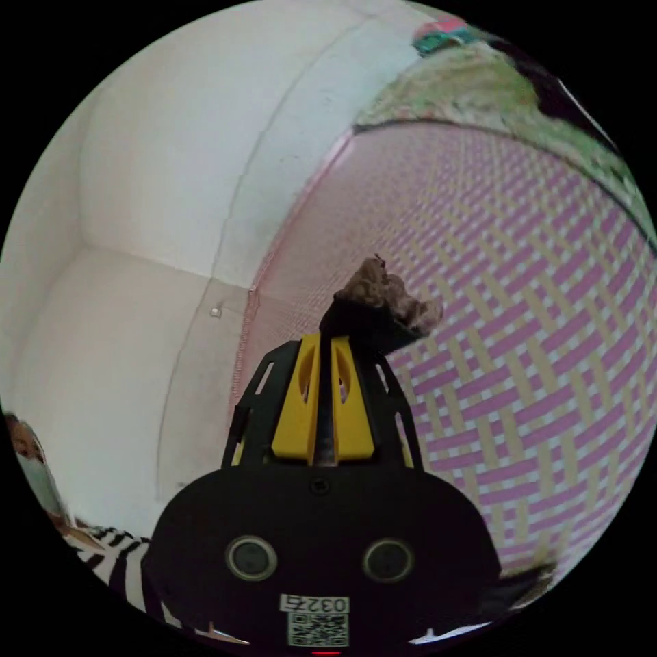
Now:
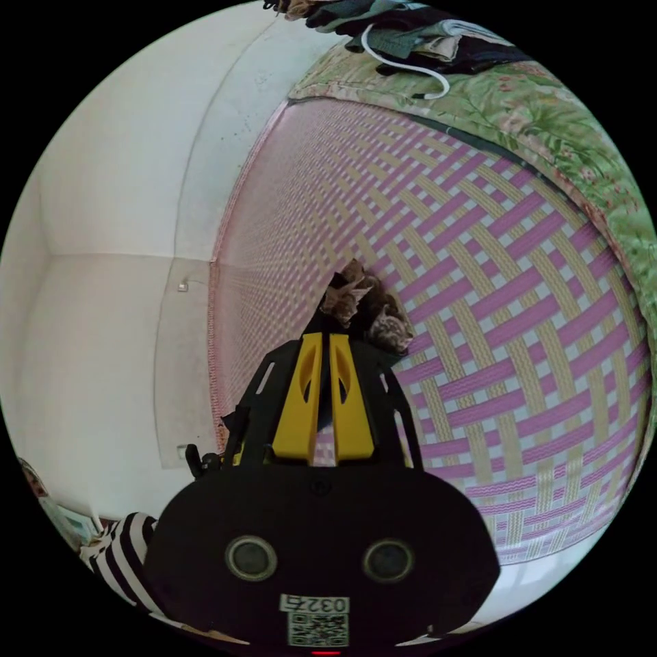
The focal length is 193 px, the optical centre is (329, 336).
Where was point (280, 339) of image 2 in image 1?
hidden
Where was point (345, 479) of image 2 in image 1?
on the gripper
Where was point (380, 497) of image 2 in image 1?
on the gripper
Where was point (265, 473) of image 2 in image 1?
on the gripper
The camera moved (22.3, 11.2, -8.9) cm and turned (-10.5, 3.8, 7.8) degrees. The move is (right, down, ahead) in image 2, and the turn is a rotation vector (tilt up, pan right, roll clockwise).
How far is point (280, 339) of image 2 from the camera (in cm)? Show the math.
Same point in image 1: hidden, so can't triangulate
Depth by eye ≈ 38.6 cm
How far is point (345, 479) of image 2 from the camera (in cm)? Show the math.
Same point in image 1: it moves with the camera, so can't triangulate
Depth by eye ≈ 4.5 cm
